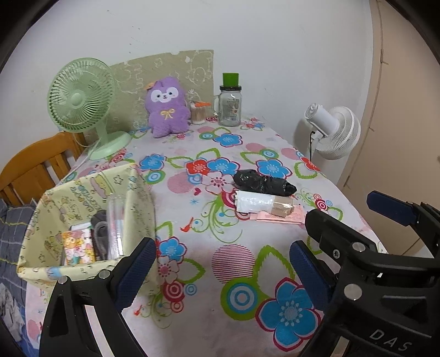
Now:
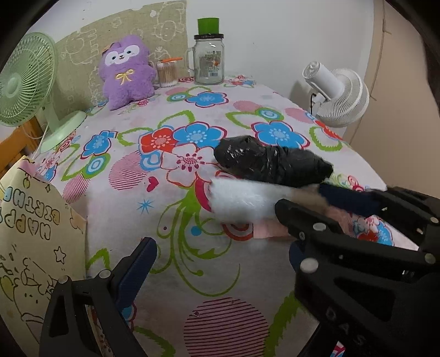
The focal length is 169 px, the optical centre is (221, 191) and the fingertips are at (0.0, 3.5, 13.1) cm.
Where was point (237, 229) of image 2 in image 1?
[242, 215]
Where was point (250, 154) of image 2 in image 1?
[252, 179]
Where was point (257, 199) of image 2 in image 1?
[255, 200]
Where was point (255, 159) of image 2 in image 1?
[254, 182]
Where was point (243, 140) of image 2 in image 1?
[249, 171]
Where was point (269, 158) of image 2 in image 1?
[261, 182]
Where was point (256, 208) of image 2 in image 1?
[252, 204]
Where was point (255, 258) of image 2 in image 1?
[250, 227]
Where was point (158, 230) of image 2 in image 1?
[201, 213]
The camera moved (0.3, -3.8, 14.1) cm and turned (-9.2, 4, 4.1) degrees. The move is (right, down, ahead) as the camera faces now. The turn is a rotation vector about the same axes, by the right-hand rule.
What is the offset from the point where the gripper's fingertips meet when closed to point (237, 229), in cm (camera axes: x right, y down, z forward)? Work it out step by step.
Match in image 1: (242, 215)
Lens distortion: small
With the camera's turn undone = (242, 215) rotated by (9.2, -4, -4.1) degrees = (231, 187)
Parallax in y = 187 - 229 = -42 px
Pixels from centre = 187 - 191 = -4 px
Depth = (focal length * move down - pixels from centre * move ahead) / parallax = (169 * (-3.8) - (-4) * 14.1) / (-42) = (-642.2 - (-56.4)) / (-42) = -585.8 / (-42) = 13.9 cm
Right of the camera = (x - centre x) * depth / focal length = (237 - 221) * 13.9 / 169 = 1.3 cm
Down from the camera = (y - centre y) * depth / focal length = (229 - 191) * 13.9 / 169 = 3.1 cm
Offset = (right, down, depth) - fingertips = (1.3, 3.1, 13.9) - (0.0, 3.5, 13.1) = (1.3, -0.4, 0.8) cm
Between the fingers? maybe
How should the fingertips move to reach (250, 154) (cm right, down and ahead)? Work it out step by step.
Match in image 1: (252, 179)
Lens distortion: too large to triangulate
Estimated depth: about 14.2 cm
Right of the camera: about 2.5 cm
Down from the camera: about -3.3 cm
Offset = (right, down, depth) - fingertips = (2.5, -3.3, 14.2) - (0.0, 3.5, 13.1) = (2.5, -6.8, 1.1) cm
Between the fingers? no
